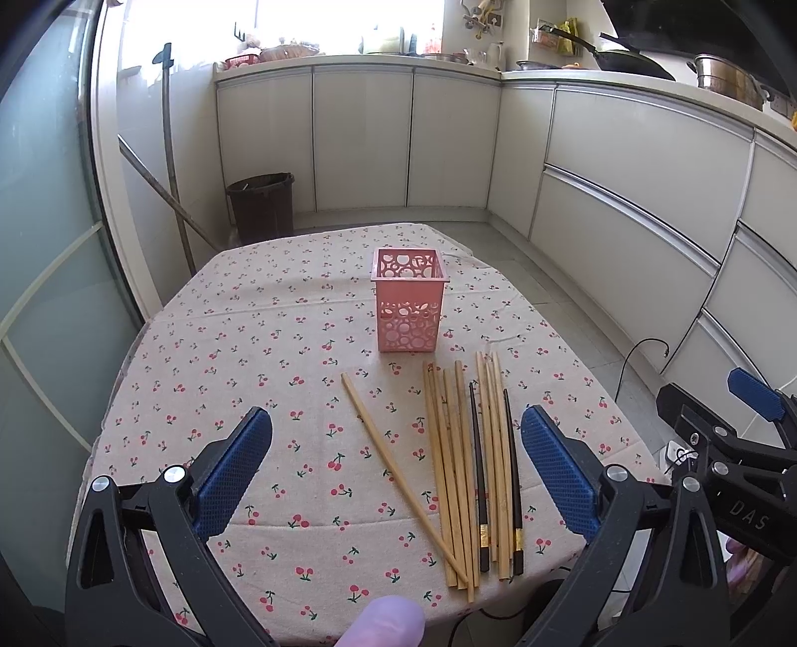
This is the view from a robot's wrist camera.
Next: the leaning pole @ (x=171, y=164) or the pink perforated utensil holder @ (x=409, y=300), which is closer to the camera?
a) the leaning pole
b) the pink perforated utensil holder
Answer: b
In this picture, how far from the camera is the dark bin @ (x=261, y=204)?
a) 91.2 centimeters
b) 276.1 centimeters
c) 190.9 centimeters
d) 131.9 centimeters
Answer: a
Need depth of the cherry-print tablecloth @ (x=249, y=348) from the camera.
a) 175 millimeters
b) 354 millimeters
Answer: b
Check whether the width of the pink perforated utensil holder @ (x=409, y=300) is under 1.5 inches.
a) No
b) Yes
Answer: a
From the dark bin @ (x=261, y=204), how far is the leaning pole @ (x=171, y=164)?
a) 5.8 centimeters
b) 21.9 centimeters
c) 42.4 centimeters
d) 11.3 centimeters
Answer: c
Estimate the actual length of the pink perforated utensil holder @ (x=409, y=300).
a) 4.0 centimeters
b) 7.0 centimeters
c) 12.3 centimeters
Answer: c
